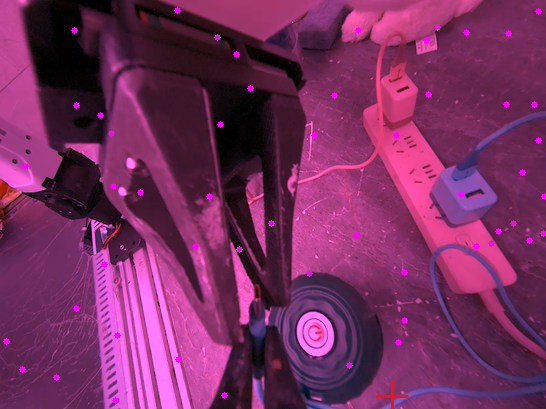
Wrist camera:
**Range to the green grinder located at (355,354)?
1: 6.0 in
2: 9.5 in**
1: 6.0 in

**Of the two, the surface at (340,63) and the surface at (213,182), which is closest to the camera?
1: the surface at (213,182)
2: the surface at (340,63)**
1: the surface at (213,182)

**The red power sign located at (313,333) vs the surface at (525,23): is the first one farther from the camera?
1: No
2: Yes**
1: No

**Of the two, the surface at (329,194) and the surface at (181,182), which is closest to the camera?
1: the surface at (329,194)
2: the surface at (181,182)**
2: the surface at (181,182)

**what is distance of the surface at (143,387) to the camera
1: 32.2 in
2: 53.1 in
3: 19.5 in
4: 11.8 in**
4: 11.8 in

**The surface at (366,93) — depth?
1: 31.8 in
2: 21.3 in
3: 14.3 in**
3: 14.3 in

